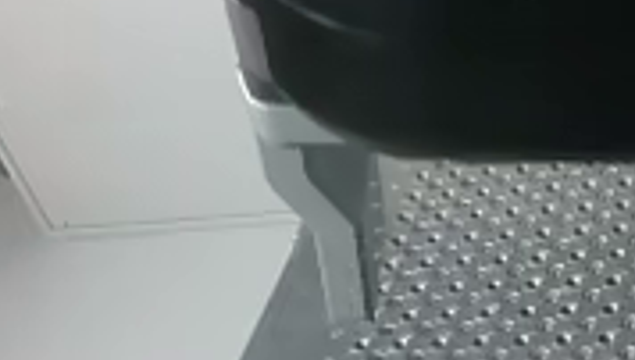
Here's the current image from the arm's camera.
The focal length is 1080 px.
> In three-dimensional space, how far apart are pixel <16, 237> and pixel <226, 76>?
approx 59.7 cm
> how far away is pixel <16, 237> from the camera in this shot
I'd say 209.3 cm.
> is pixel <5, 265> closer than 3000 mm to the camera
Yes.
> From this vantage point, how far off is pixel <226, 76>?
Depth: 174.4 cm.
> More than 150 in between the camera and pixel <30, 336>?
No.
